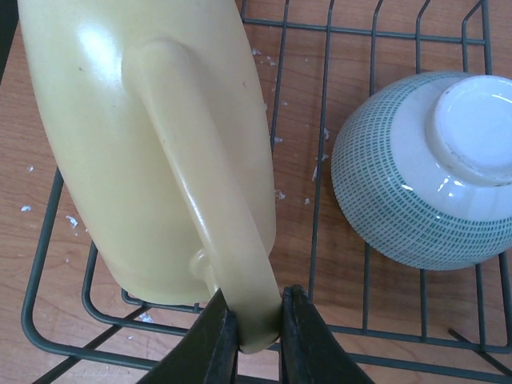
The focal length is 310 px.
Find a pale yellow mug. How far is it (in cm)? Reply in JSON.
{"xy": [148, 90], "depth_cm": 7.1}
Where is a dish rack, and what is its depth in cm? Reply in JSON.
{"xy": [459, 343], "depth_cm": 17.5}
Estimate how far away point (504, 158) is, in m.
0.13
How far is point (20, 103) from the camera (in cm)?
22.3
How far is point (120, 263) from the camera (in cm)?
10.9
